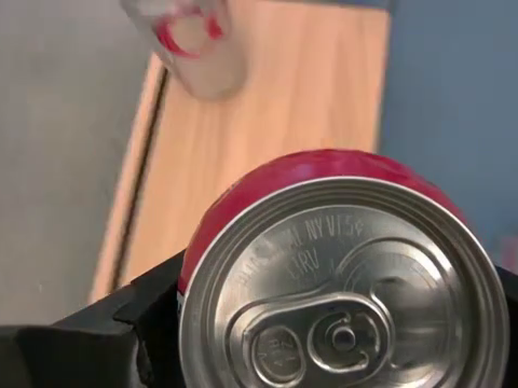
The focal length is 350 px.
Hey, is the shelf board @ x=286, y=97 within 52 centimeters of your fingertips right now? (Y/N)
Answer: Y.
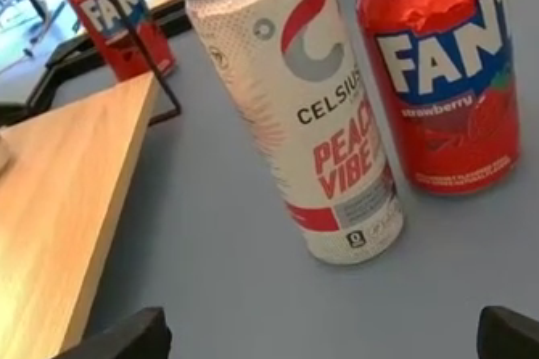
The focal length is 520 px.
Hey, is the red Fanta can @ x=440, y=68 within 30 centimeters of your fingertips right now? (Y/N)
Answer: Y.
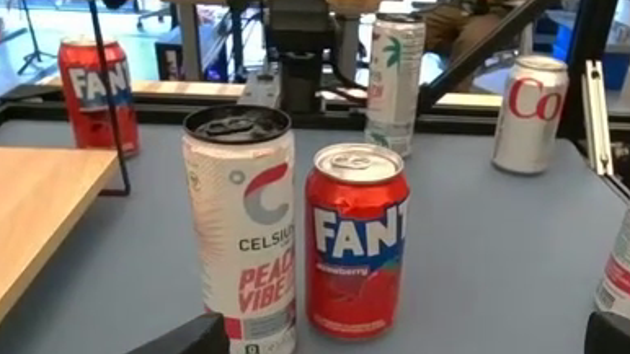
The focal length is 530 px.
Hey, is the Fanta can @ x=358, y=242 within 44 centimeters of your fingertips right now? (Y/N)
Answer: Y.
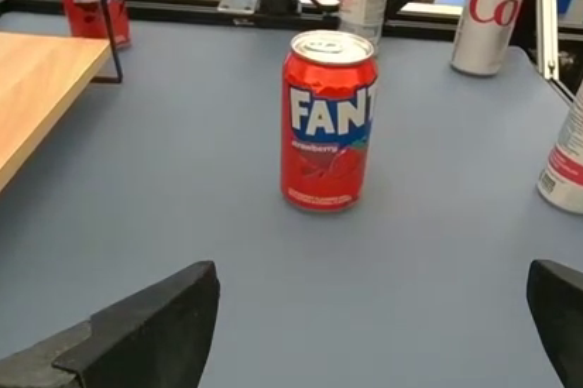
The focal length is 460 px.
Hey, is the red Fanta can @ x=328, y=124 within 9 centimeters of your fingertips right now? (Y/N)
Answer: N.
